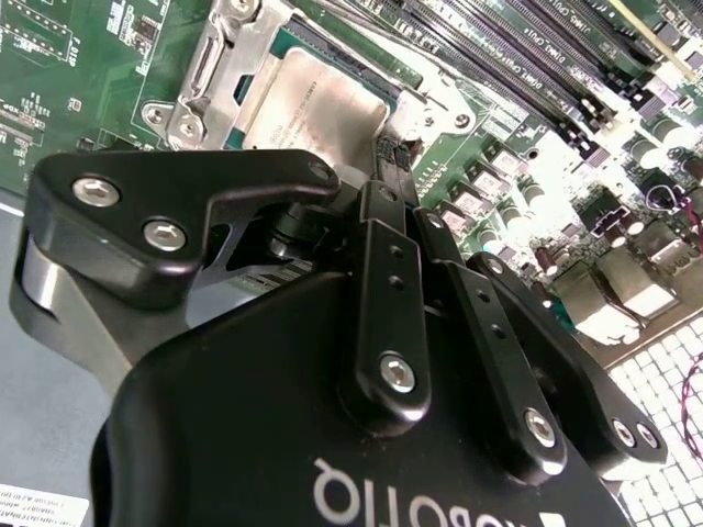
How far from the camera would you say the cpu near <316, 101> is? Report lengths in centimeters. 15
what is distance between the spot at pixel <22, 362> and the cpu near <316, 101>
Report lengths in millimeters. 129
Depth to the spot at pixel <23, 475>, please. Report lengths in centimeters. 12
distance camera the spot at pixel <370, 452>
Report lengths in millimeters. 64
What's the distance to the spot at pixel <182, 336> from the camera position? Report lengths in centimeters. 7
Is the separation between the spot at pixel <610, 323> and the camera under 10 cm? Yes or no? no
